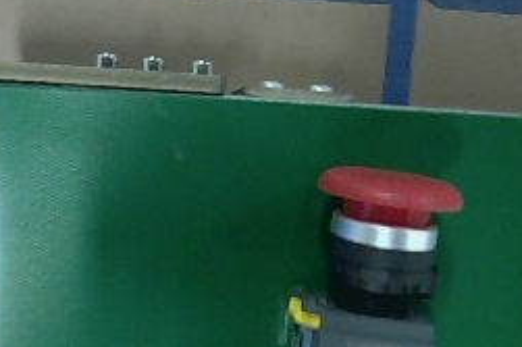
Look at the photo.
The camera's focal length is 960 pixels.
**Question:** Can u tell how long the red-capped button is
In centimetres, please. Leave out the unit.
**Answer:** 4.0

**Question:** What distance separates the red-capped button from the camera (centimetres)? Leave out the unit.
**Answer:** 27.5

